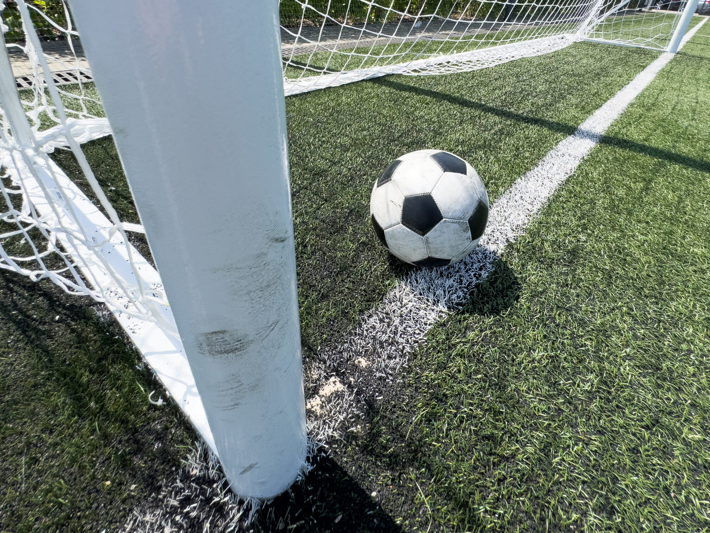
From the lens, the point at x=35, y=403 is about 26 inches away.
Looking through the camera, the soccer ball at x=429, y=208 is about 33 inches away.
Measured from the camera, the point at x=320, y=439 is 25 inches away.
Relative to the camera, the point at x=118, y=54 sits at a depth of 13 inches.
